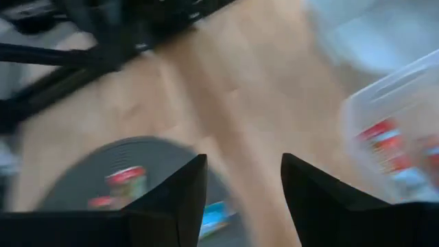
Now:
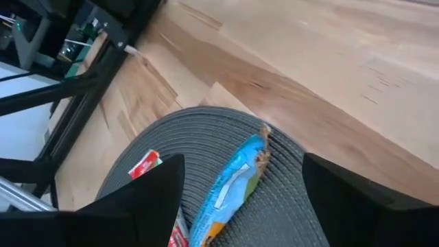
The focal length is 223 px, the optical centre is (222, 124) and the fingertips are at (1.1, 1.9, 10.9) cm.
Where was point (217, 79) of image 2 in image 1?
[211, 135]
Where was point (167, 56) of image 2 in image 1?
[178, 83]
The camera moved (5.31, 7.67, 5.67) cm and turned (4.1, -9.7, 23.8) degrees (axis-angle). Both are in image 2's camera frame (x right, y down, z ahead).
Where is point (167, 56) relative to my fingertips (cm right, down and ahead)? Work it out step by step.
Match in image 1: (178, 83)
Lens distortion: small
With the camera's turn undone = (178, 83) rotated by (-4.1, 9.7, -23.8) degrees = (206, 113)
Disparity in y = 113 - 56 = 57 px
Pixels from centre = 113 - 124 = -11 px
Depth = (focal length * move down - pixels from centre * move ahead) / disparity = (223 * 7.67 - (-11) * 5.67) / 57 = (1710.41 - (-62.37)) / 57 = 1772.78 / 57 = 31.1 cm
Right of the camera = (x - centre x) * depth / focal length = (167 - 222) * 31.1 / 223 = -7.7 cm
Down from the camera = (y - centre y) * depth / focal length = (56 - 124) * 31.1 / 223 = -9.5 cm
Offset = (right, down, depth) - fingertips = (-7.7, -9.5, 31.1) - (1.1, 1.9, 10.9) = (-8.8, -11.4, 20.2) cm
Would closing now pinch that exact spot? no
